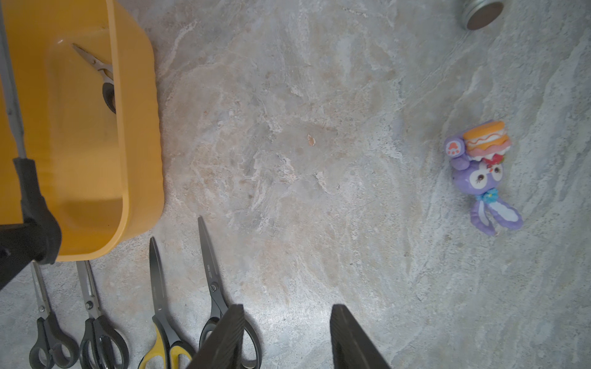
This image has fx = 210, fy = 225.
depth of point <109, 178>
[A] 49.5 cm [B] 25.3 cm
[B] 25.3 cm
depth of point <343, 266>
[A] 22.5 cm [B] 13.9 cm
[A] 22.5 cm
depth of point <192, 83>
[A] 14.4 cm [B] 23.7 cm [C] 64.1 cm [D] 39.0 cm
[B] 23.7 cm
